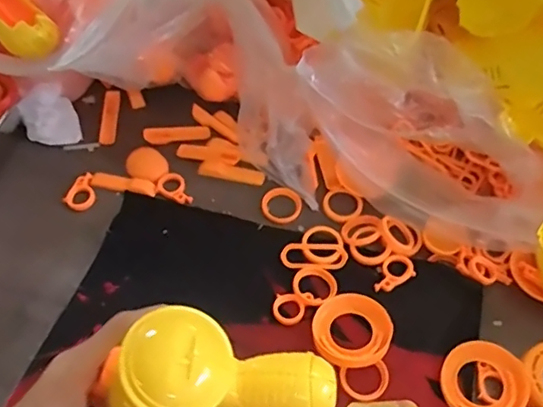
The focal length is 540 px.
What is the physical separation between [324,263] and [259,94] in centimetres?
15.5

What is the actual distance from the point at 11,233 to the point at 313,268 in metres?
0.261

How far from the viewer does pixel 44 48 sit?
458 millimetres

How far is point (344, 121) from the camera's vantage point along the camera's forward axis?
0.450 metres

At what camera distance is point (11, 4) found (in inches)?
18.95

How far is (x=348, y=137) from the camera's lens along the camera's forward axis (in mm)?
458

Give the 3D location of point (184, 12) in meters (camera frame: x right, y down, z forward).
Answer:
(-0.071, -0.156, 0.441)

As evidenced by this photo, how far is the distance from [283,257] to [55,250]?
192mm

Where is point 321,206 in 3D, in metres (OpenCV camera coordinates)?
(0.045, 0.003, 0.477)

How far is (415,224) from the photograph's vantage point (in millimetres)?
456

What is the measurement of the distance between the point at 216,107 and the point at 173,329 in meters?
0.313

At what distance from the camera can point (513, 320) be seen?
1.371ft

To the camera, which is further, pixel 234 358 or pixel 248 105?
pixel 248 105

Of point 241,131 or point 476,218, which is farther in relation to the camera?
point 241,131

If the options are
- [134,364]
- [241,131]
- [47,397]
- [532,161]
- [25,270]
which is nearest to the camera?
[134,364]

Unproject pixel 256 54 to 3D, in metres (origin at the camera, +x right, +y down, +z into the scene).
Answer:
(-0.012, -0.123, 0.444)

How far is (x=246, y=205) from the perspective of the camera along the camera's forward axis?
480 mm

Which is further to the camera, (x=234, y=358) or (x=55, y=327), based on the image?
(x=55, y=327)

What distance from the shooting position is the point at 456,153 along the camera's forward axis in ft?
1.679

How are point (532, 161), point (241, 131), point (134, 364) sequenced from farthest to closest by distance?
point (241, 131), point (532, 161), point (134, 364)

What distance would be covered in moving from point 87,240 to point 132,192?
0.190ft

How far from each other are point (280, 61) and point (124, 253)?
20.4cm

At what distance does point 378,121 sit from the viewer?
0.430m
